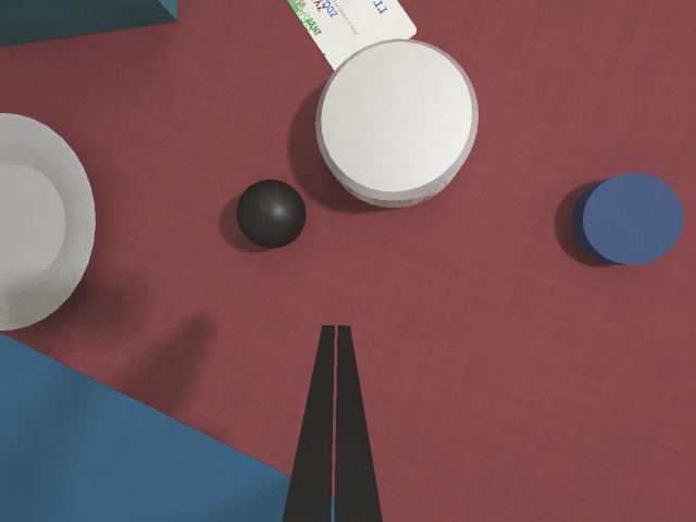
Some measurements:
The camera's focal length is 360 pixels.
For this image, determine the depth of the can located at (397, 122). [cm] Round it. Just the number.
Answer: 19
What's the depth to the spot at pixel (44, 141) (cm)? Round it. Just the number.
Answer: 24
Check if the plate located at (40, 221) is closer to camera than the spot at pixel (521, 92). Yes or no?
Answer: no
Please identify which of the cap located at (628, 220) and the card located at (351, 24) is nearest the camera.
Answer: cap
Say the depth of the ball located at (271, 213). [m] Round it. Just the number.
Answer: 0.19
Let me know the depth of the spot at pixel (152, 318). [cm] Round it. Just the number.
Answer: 24
